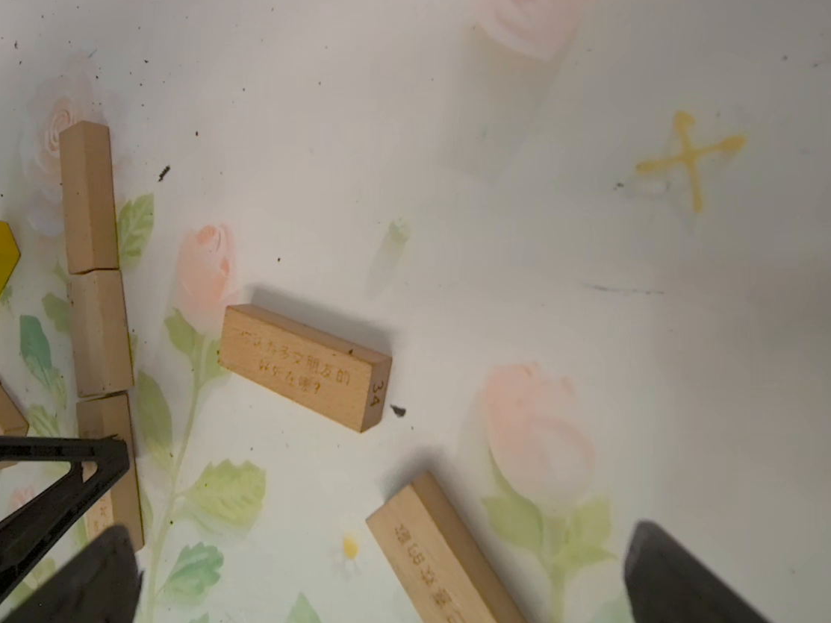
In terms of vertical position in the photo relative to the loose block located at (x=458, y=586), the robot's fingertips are further up.
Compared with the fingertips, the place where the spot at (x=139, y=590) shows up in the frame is lower.
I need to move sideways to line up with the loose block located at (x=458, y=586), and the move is 2.5 cm to the right.
